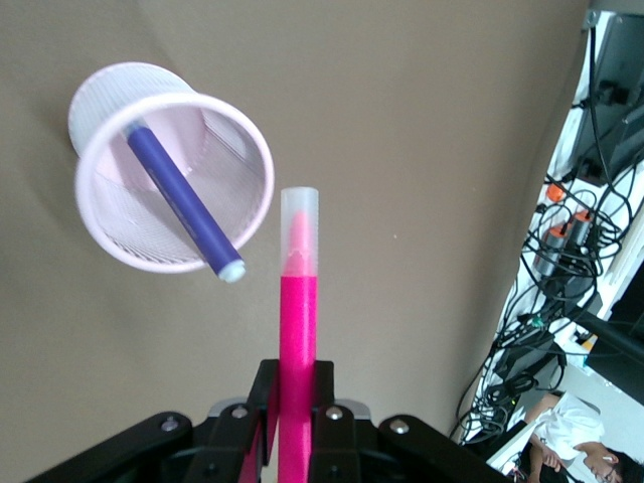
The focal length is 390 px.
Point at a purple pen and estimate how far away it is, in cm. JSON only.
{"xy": [181, 200], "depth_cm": 20.4}
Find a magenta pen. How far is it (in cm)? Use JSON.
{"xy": [299, 302], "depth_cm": 14.6}
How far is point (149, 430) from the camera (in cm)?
10.7
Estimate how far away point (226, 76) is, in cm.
26.4
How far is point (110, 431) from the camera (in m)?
0.363
